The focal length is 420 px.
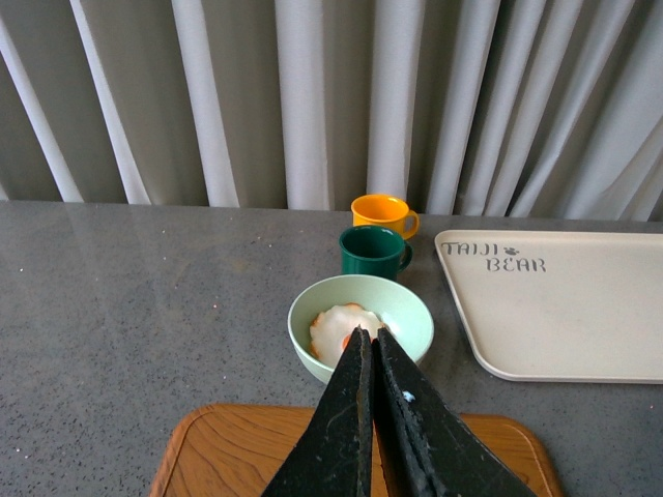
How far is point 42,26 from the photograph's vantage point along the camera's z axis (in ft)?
1.798

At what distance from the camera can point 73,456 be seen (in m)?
0.318

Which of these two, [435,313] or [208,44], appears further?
[208,44]

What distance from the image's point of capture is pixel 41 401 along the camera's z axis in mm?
360

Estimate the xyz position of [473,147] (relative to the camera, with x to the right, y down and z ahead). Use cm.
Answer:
(21.5, -16.0, 61.8)

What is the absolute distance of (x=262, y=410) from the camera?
13.37 inches

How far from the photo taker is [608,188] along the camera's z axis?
621mm

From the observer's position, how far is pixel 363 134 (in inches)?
25.08

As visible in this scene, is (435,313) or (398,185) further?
(398,185)

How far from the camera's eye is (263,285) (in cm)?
50.6

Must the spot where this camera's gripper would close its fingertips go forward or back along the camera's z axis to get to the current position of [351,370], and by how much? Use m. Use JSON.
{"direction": "back", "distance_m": 0.021}

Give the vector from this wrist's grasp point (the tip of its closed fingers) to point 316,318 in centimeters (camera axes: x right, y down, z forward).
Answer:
(-2.3, 4.1, 30.2)

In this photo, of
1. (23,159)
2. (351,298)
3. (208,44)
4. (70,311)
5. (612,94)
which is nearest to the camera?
(351,298)

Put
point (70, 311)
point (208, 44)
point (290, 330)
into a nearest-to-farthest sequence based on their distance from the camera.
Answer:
point (290, 330), point (70, 311), point (208, 44)

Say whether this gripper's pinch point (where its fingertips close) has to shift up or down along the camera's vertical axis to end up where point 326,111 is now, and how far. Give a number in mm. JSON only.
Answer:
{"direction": "up", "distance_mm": 219}

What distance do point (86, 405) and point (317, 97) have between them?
0.443m

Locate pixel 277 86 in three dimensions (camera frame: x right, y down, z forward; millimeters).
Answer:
(-78, -246, 603)

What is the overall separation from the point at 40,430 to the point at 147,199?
41.3 cm

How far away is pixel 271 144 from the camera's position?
65.4 cm

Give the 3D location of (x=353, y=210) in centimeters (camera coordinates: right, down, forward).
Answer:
(3.0, -5.6, 52.8)

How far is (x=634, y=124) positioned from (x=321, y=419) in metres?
0.672

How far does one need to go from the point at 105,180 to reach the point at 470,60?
60.2 centimetres

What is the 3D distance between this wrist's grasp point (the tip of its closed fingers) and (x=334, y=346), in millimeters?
287

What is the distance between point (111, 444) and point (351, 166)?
1.602 feet

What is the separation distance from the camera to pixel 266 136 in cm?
64.6

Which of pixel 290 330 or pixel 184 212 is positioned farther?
pixel 184 212

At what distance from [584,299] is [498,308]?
0.360ft
